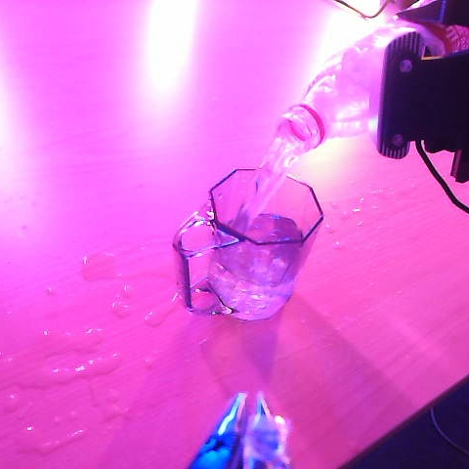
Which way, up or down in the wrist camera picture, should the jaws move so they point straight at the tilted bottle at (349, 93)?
In the camera picture, the jaws need to travel toward the tilted bottle at (349, 93) by going up.
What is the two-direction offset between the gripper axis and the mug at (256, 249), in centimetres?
Aligning the claw with the mug at (256, 249) in the gripper's frame takes 1.8 centimetres to the left and 7.4 centimetres down.
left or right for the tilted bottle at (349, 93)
With respect to the fingers, the tilted bottle at (349, 93) is located on the right.
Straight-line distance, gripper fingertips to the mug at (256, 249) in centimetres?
The straight-line distance between the gripper tips and the mug at (256, 249) is 20.7 centimetres.
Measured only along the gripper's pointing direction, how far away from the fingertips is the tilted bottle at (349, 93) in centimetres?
The approach-axis offset between the TCP and the tilted bottle at (349, 93) is 24.3 centimetres.
